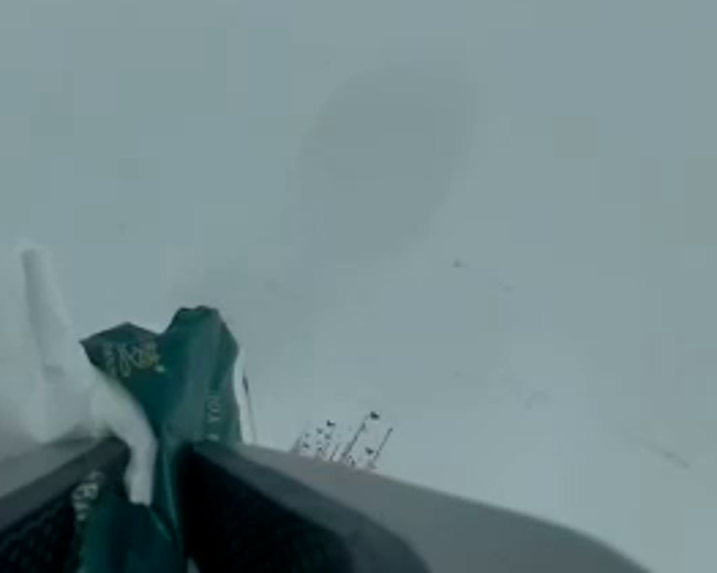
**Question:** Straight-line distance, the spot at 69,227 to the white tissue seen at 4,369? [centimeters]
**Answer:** I'd say 78.7 cm.

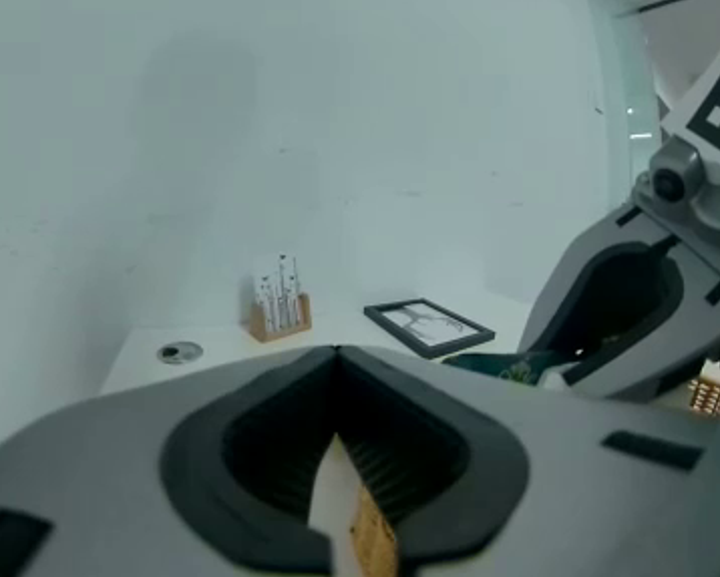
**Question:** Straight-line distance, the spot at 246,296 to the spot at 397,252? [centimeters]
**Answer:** I'd say 28.8 cm.

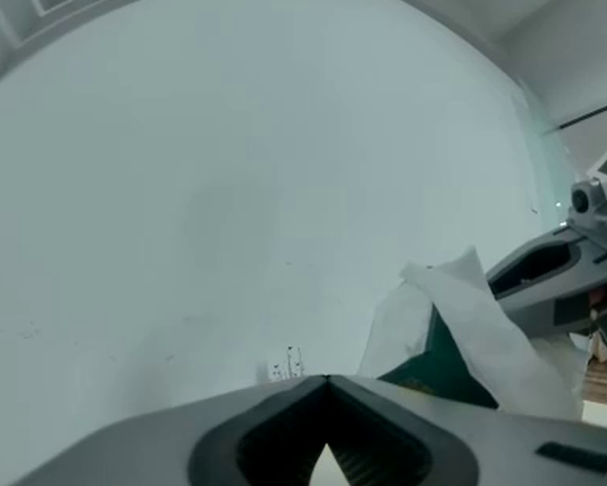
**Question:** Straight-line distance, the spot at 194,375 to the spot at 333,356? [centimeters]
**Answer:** I'd say 28.7 cm.

